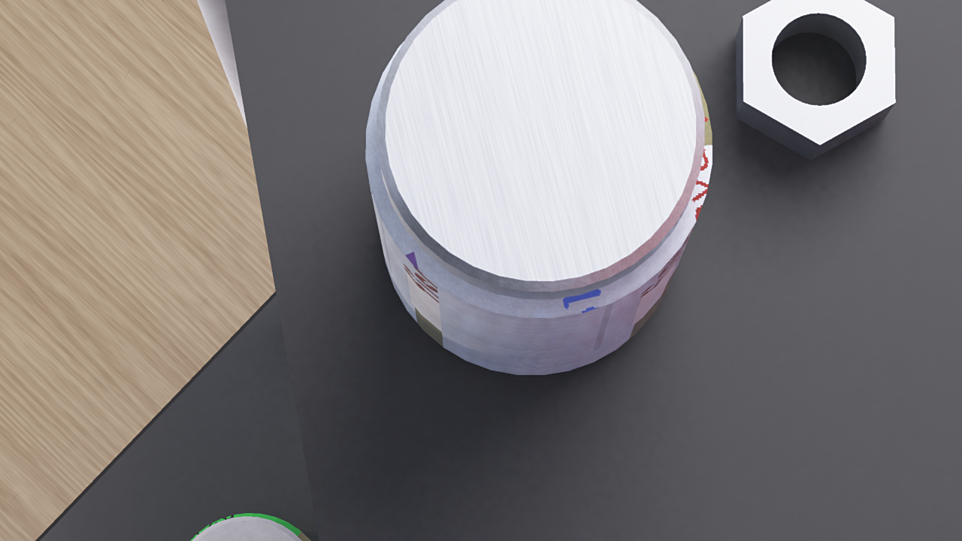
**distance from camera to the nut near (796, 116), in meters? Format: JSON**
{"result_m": 0.715}

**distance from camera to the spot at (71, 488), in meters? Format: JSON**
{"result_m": 1.953}

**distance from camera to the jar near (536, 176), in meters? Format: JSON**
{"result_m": 0.603}

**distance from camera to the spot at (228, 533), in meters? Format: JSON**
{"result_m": 1.199}

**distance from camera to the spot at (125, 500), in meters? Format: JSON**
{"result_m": 1.312}

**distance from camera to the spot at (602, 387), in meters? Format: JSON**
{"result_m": 0.724}

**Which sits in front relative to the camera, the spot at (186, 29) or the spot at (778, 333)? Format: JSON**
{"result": "spot at (778, 333)"}

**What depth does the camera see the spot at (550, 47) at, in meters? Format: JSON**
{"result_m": 0.608}

